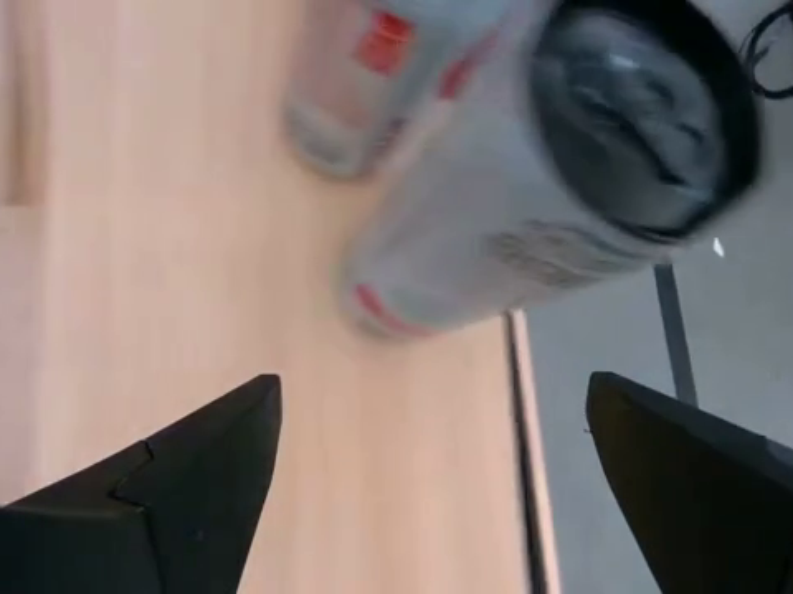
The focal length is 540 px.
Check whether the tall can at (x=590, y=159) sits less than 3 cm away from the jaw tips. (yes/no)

no

